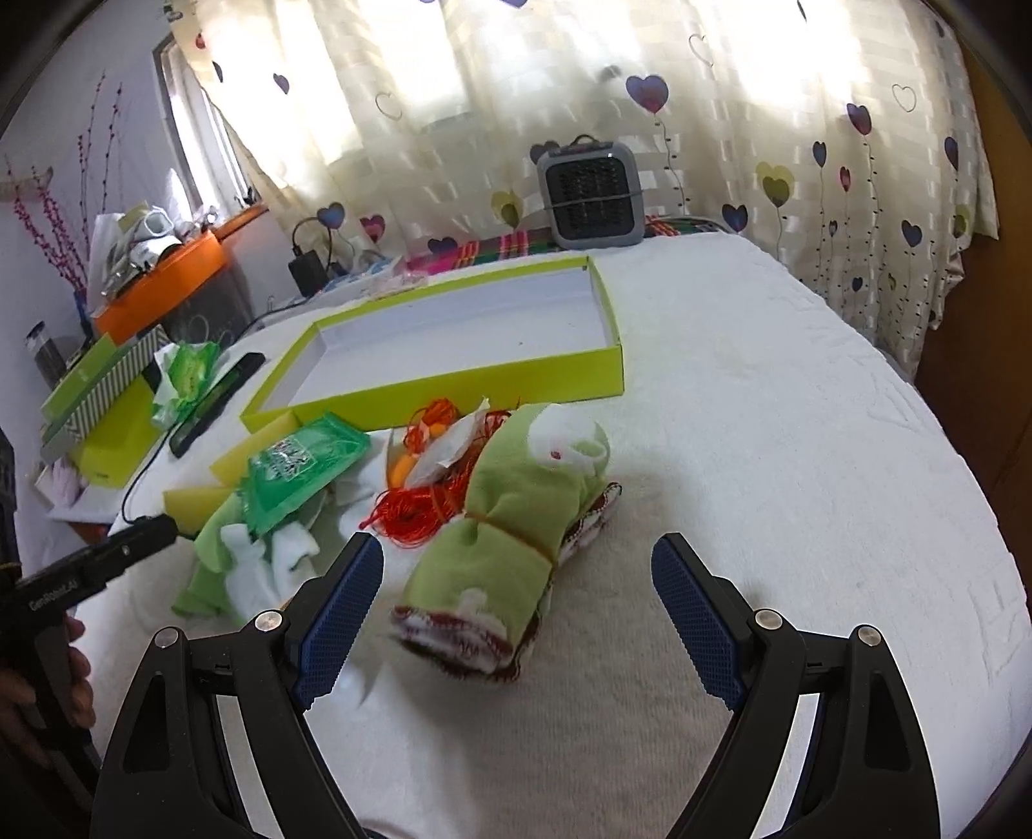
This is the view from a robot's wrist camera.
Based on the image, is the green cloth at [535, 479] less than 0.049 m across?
Yes

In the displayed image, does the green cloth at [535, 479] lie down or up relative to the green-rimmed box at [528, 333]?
Down

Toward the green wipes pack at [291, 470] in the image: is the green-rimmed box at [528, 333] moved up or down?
Down

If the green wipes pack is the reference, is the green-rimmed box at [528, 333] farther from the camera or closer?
Farther

